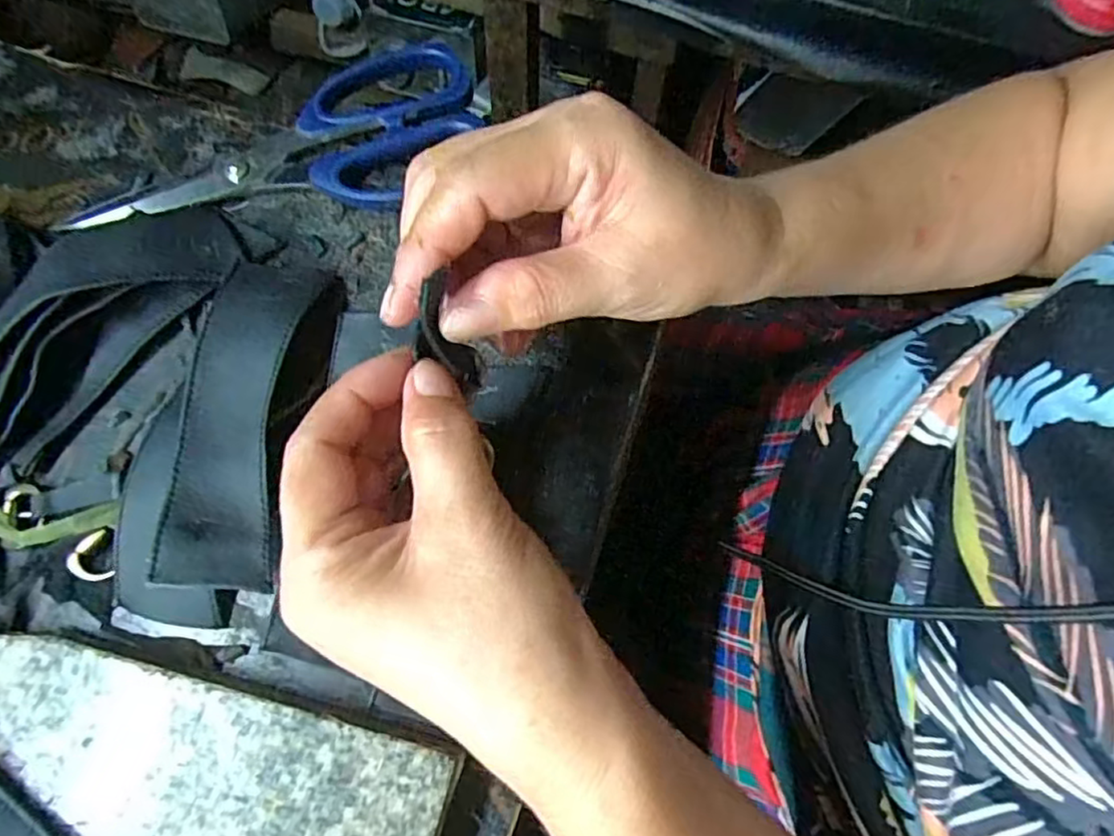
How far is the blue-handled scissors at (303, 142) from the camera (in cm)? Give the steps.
Opposite edges: (88, 229), (432, 42)
Physical span across the view ≈ 17.4 cm
Apparent span = √((432 - 88)² + (229 - 42)²) = 392 px
Focal length ≈ 640 px
Distance from the camera = focal length · physical span / apparent span = 640 · 17.4 / 392 = 28.4 cm
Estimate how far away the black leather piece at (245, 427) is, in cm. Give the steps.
Opposite edges: (285, 268), (201, 586)
Physical span across the view ≈ 12.4 cm
Apparent span = √((285 - 201)² + (586 - 268)²) = 329 px
Distance from the camera = focal length · physical span / apparent span = 640 · 12.4 / 329 = 24.1 cm
